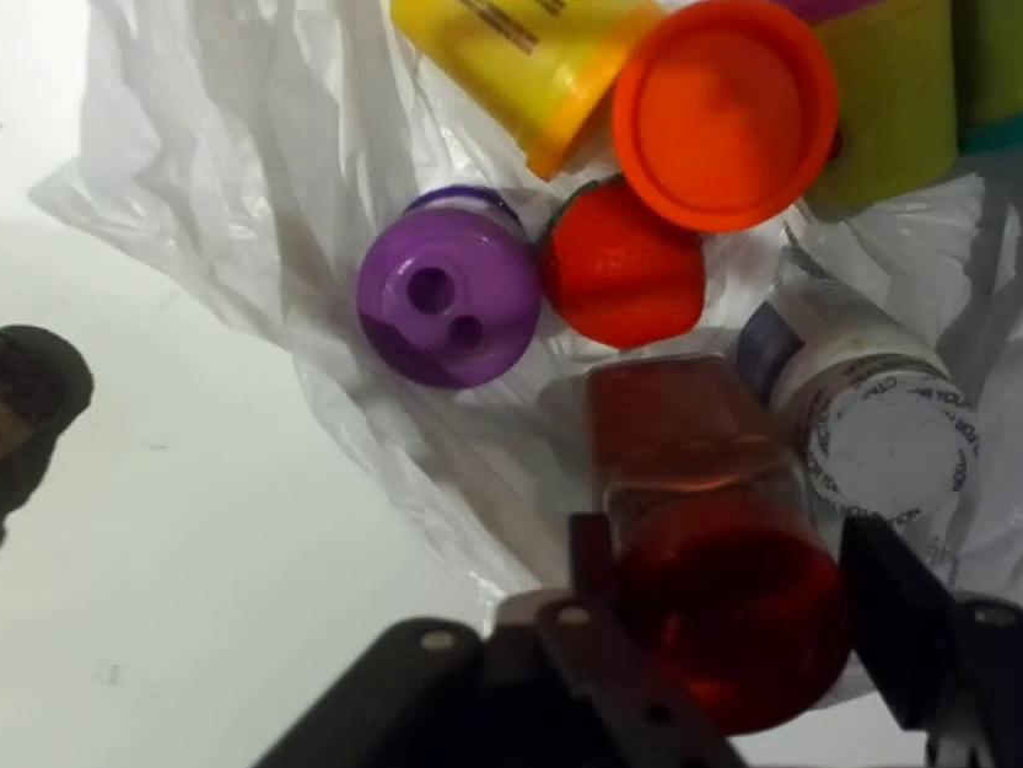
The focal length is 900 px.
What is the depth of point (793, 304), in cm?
25.3
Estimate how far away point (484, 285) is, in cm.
21.9
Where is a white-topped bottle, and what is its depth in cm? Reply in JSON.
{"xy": [889, 446], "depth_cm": 20.8}
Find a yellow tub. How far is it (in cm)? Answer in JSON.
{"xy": [526, 57], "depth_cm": 21.0}
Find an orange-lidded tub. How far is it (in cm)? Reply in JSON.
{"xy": [725, 117], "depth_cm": 20.8}
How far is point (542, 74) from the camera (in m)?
0.210
